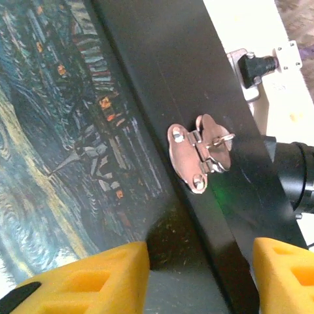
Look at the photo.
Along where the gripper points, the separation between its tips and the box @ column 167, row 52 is 2.6 cm.
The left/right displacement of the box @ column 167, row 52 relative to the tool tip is 1.2 cm to the left.
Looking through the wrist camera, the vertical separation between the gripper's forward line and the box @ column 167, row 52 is 6.6 cm up.
